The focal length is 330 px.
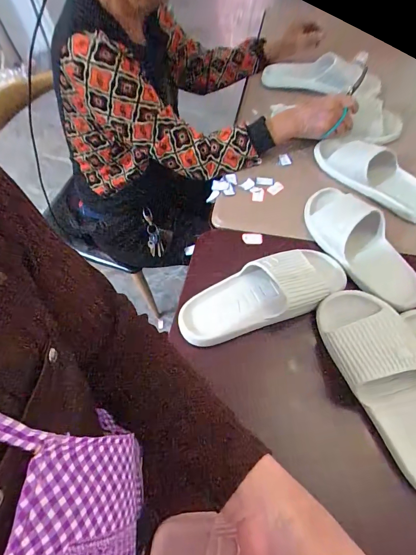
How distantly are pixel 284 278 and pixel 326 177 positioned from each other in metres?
0.28

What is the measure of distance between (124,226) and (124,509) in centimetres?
77.6

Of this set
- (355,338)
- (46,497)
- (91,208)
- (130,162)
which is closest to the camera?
(46,497)

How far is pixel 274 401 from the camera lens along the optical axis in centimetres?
51.0

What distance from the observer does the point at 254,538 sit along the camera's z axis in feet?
0.71

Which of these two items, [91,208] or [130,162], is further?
[91,208]

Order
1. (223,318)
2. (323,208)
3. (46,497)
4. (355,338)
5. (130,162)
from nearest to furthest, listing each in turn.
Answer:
1. (46,497)
2. (355,338)
3. (223,318)
4. (323,208)
5. (130,162)

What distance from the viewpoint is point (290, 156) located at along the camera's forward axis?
739 millimetres

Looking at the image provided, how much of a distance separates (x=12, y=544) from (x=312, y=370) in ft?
1.40

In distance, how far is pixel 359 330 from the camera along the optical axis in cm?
46.5

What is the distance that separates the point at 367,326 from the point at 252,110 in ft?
2.06

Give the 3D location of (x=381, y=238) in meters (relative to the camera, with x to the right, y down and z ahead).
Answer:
(0.301, -0.068, 0.575)

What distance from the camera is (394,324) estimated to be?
1.538 feet

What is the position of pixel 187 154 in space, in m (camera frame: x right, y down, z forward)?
(-0.042, -0.255, 0.683)

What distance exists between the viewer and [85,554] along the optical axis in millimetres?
179

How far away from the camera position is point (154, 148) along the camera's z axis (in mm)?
668

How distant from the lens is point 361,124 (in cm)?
87.5

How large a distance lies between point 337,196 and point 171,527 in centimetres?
57.1

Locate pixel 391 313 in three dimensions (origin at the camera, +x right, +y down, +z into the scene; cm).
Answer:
(26.8, 5.3, 48.2)

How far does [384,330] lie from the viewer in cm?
45.8

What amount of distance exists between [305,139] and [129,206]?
0.46 metres

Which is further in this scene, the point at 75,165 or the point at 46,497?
the point at 75,165

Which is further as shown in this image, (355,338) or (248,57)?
(248,57)
